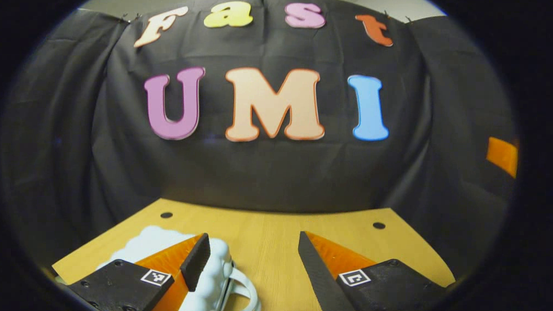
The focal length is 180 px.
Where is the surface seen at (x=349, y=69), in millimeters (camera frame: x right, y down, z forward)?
(283, -360, 546)

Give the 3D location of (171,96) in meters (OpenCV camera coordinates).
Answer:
(-0.396, -0.265, 0.553)

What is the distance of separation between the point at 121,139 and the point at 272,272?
2.895 ft

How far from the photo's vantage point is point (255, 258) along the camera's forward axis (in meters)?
0.397

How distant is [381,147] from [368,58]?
41.0 centimetres

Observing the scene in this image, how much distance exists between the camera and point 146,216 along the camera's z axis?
510mm

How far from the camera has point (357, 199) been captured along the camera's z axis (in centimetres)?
67.4

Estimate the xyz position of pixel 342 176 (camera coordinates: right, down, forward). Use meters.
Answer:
(0.259, 0.090, 0.649)

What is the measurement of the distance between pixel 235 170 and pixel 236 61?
0.458 meters

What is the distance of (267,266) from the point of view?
366 mm

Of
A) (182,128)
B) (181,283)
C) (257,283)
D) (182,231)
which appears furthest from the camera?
(182,128)

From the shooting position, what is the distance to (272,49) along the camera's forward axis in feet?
1.718

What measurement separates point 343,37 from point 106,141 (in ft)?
4.098

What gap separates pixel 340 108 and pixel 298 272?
59.1cm

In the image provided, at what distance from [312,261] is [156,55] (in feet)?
2.859

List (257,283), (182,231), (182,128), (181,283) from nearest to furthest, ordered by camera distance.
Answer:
(181,283), (257,283), (182,231), (182,128)

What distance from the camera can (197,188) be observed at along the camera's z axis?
662mm

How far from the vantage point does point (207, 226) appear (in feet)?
1.747

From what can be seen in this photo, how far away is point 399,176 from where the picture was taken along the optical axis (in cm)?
63.8

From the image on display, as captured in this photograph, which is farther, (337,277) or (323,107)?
(323,107)

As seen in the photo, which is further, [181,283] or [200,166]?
[200,166]

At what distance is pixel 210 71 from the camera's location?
53.5 cm

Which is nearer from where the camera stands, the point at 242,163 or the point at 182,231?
the point at 182,231
